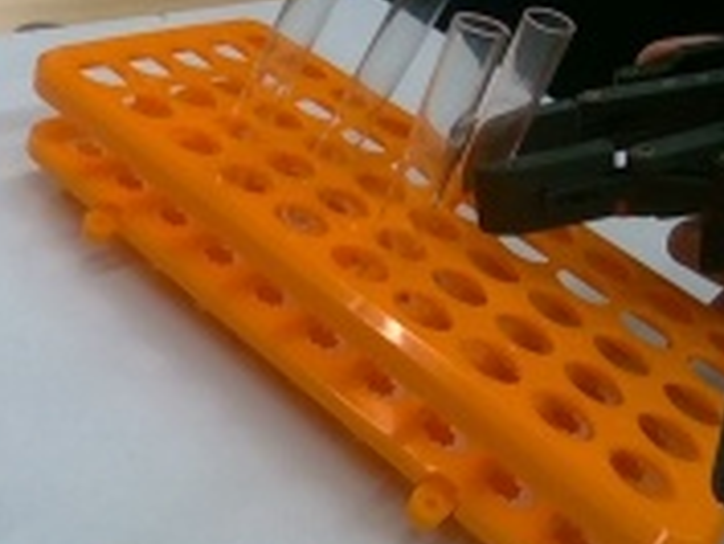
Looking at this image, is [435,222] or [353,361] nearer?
[353,361]

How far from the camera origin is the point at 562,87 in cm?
121.6

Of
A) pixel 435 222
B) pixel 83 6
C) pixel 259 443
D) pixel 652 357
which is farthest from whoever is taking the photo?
pixel 83 6

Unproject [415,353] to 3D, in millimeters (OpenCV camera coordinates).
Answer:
(13, 22, 238)

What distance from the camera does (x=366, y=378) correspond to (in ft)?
0.868

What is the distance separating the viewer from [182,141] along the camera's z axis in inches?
11.18

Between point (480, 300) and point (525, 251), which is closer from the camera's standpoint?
point (480, 300)

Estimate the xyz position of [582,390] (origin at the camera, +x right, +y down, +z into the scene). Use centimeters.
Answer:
(6.0, 3.4, 26.4)

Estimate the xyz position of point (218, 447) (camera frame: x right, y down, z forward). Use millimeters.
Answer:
(-41, 50, 249)

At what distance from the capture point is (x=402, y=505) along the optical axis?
0.261 m

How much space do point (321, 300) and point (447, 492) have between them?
0.201 ft

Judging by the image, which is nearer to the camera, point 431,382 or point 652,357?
point 431,382

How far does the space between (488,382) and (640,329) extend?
0.266ft

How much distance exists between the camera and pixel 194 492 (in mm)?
233

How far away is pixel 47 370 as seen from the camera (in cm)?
24.5

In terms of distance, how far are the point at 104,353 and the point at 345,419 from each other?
75 millimetres

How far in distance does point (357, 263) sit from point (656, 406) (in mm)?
90

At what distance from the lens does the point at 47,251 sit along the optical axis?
0.939 ft

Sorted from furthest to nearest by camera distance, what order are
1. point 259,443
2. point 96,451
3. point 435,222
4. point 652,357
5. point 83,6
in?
point 83,6 → point 435,222 → point 652,357 → point 259,443 → point 96,451

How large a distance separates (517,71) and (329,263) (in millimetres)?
82

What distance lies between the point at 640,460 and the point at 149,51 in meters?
0.211

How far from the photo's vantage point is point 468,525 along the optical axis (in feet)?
0.795

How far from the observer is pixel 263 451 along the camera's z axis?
25.5cm
